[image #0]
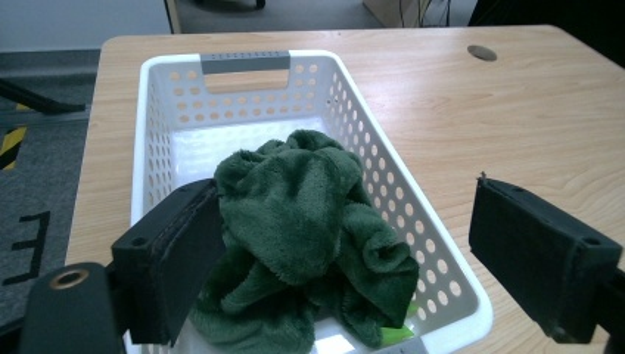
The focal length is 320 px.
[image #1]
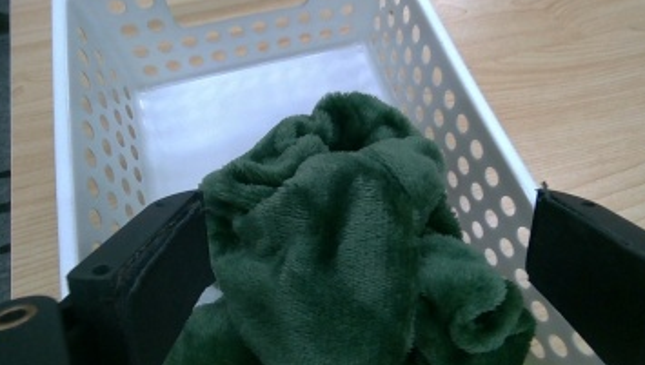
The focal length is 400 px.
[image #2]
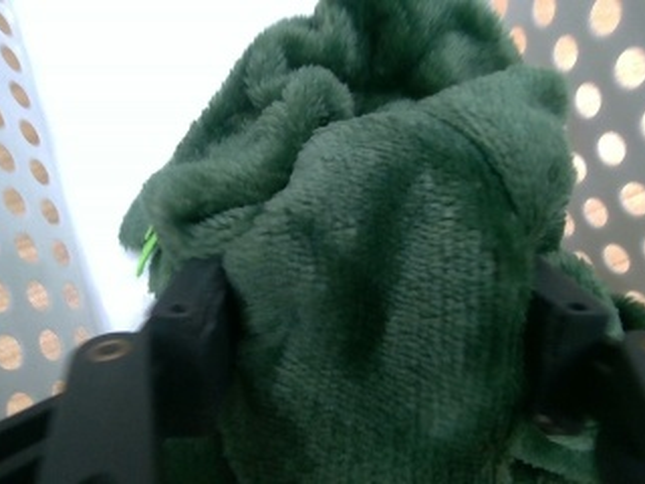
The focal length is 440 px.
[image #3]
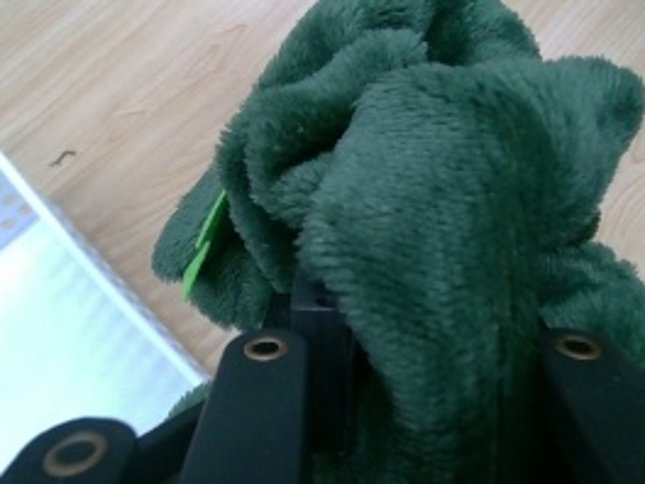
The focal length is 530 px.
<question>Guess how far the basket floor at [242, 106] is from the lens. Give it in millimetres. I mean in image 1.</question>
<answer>Close to 249 millimetres.</answer>
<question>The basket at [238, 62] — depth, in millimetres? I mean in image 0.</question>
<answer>The basket at [238, 62] sits about 283 millimetres away.</answer>
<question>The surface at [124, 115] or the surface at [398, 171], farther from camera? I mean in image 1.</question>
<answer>The surface at [124, 115] is farther.</answer>
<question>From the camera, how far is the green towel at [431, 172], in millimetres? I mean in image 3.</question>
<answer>Roughly 70 millimetres.</answer>
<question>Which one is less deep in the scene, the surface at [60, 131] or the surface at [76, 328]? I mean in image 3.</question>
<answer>It looks like the surface at [76, 328] is nearer.</answer>
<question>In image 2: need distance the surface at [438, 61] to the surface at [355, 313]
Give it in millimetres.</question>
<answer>Approximately 55 millimetres.</answer>
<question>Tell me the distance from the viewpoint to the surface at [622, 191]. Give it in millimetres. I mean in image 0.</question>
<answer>Around 346 millimetres.</answer>
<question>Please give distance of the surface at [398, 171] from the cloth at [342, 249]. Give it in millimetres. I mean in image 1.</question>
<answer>About 35 millimetres, straight-line.</answer>
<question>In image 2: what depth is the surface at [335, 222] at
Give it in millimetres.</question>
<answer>Depth: 72 millimetres.</answer>
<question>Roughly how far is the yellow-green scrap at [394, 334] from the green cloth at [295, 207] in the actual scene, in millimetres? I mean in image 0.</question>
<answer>It comes to 109 millimetres.</answer>
